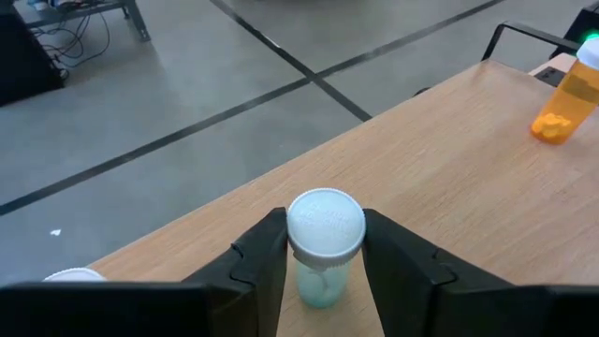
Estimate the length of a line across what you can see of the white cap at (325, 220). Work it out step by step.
True span ~ 2.7 cm
Opposite edges: (322, 188), (331, 266)
Span in pixels = sqrt((331 - 322)**2 + (266 - 188)**2) = 79 px
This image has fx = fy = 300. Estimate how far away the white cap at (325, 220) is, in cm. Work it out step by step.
Depth = focal length * true span / span in pixels = 300 * 2.7 / 79 = 10.3 cm
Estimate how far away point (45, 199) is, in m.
1.44
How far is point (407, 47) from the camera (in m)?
2.19
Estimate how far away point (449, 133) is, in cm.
21.3
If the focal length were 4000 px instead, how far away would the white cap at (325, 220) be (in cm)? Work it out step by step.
Depth = focal length * true span / span in pixels = 4000 * 2.7 / 79 = 136.7 cm
